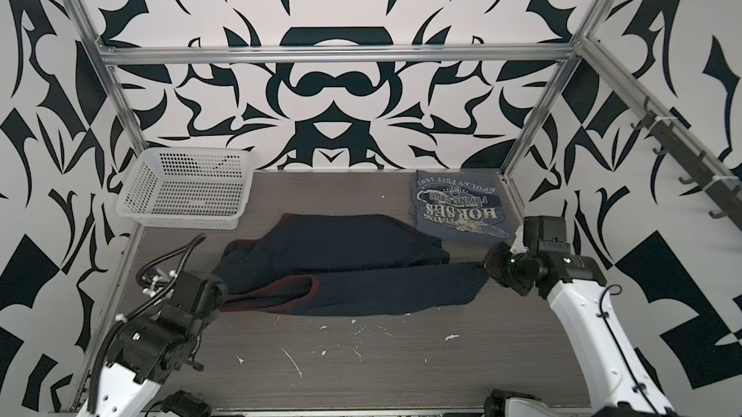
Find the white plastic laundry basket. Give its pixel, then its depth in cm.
(175, 186), 118.8 cm
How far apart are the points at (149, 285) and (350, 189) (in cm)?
83.0
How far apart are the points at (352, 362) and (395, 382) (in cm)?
10.2
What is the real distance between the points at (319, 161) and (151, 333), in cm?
86.1
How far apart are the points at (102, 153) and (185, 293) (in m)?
0.665
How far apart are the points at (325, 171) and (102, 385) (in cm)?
92.4
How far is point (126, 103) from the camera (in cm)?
106.6
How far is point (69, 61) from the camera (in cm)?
88.7
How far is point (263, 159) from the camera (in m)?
1.257
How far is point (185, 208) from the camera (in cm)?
112.8
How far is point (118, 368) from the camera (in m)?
0.461
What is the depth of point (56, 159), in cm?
82.1
